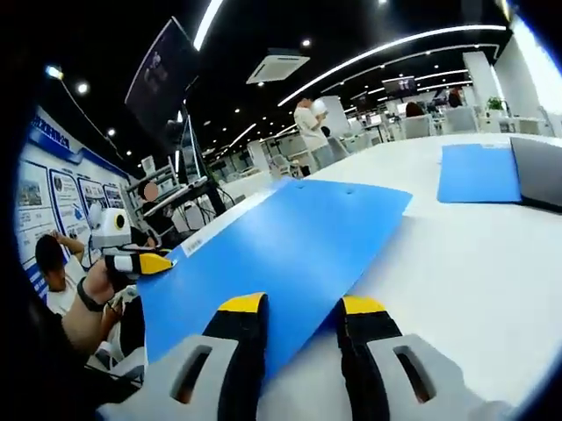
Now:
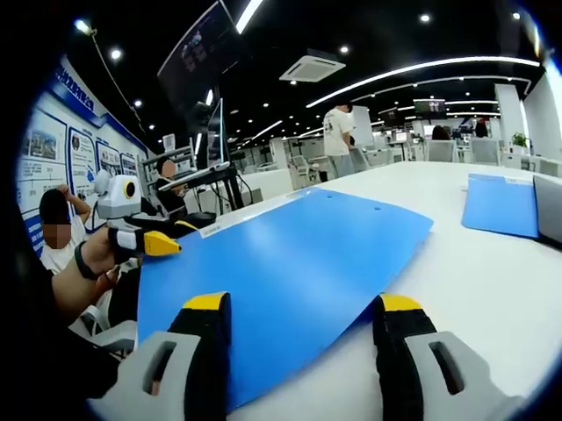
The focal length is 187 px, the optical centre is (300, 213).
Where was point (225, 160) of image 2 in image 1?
[202, 174]
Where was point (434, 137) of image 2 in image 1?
[408, 114]
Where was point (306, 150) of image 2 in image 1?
[284, 148]
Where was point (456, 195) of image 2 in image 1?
[432, 169]
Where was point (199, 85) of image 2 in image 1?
[166, 104]
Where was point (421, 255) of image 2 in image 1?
[398, 237]
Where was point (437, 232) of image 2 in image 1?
[415, 210]
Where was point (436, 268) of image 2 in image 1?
[415, 248]
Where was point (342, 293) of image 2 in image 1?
[315, 288]
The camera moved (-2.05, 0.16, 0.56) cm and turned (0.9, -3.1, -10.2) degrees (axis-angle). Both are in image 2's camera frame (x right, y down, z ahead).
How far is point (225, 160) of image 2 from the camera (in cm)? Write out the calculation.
Match in image 1: (202, 174)
Lens distortion: too large to triangulate
Depth by eye ≈ 58.8 cm
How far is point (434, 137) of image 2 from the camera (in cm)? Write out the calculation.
Match in image 1: (408, 114)
Lens distortion: too large to triangulate
Depth by eye ≈ 189.4 cm
